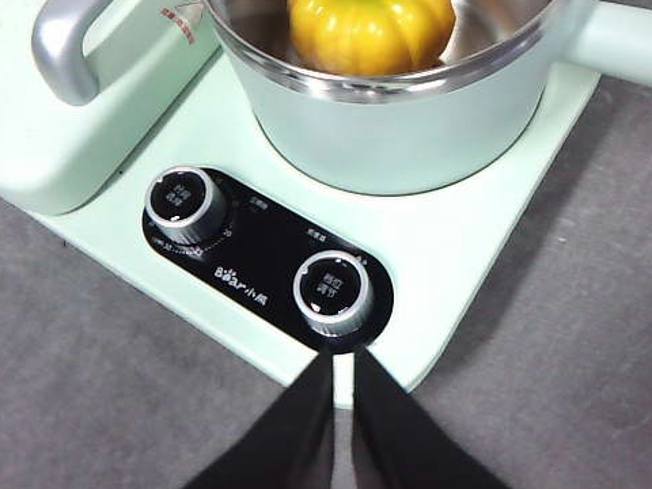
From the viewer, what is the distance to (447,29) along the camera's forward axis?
28.9cm

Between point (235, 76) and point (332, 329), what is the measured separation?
155mm

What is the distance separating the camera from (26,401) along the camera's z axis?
0.34 m

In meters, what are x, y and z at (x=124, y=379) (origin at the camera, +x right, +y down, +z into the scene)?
(-0.109, 0.073, 0.338)

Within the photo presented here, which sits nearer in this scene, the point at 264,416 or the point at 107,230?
the point at 264,416

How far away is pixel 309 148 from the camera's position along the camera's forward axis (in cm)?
27.4

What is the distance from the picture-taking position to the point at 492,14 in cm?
30.2

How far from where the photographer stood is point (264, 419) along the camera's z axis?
0.305 ft

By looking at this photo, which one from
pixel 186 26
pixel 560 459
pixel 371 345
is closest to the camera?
pixel 371 345

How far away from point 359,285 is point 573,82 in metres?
0.15

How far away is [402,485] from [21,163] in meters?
0.28

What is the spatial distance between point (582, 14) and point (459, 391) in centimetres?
18.3

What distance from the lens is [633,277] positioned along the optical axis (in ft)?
1.04

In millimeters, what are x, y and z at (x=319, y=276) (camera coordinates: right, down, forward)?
(-3, 14, 262)

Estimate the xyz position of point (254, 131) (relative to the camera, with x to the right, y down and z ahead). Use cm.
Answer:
(-3.7, -5.9, 31.9)

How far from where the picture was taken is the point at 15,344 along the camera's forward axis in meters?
0.36

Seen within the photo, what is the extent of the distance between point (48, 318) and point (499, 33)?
0.29m

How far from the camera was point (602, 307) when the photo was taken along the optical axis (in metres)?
0.31

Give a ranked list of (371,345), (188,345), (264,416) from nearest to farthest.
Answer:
1. (264,416)
2. (371,345)
3. (188,345)

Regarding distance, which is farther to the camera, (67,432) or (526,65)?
(67,432)

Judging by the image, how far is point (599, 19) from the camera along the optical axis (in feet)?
0.78

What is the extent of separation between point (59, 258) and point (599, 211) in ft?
1.03

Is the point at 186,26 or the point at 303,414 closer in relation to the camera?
the point at 303,414
